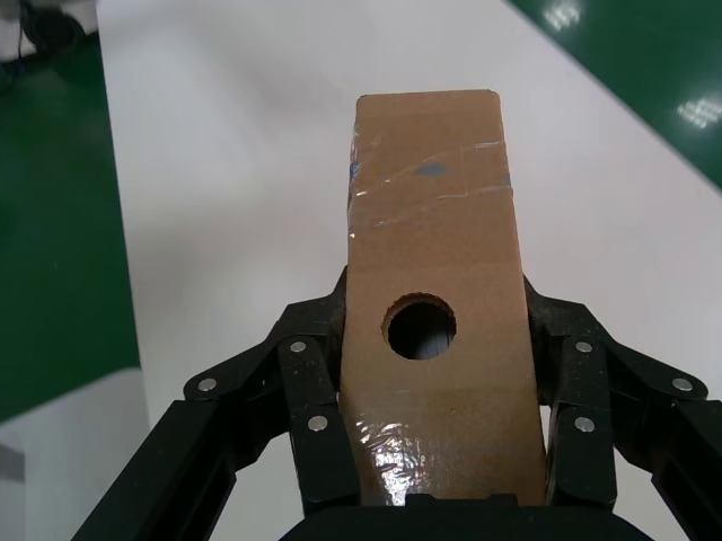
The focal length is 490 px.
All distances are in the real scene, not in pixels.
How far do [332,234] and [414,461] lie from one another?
430 mm

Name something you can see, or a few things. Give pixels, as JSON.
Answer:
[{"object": "box", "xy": [430, 203]}]

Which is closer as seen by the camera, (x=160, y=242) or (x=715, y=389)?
(x=715, y=389)

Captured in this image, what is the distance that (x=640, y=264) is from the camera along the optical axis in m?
0.435

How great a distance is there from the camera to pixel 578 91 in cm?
55.7

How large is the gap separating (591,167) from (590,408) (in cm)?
47.3

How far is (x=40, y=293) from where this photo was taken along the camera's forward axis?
4.735 ft

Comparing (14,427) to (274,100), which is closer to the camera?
(274,100)

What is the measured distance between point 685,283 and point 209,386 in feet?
1.463

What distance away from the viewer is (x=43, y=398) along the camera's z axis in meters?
1.271

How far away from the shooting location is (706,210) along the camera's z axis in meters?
0.444

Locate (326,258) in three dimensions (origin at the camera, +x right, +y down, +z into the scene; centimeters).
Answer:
(-3.5, -1.2, 52.3)

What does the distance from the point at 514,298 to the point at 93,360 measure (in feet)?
4.530

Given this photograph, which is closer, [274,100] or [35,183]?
[274,100]

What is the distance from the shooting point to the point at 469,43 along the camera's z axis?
643 millimetres

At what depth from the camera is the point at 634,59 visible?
0.570m

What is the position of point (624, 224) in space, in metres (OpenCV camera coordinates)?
(0.257, -0.045, 0.459)

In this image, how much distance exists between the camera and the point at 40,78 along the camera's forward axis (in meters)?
2.003
